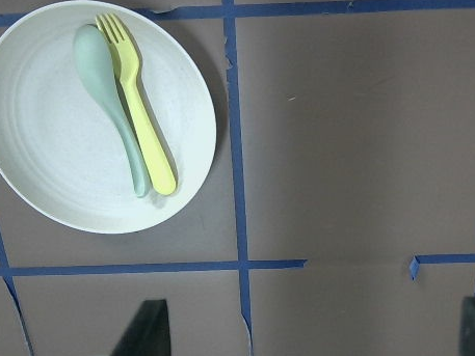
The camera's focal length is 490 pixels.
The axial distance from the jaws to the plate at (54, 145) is 28.8 centimeters.
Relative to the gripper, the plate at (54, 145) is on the left.
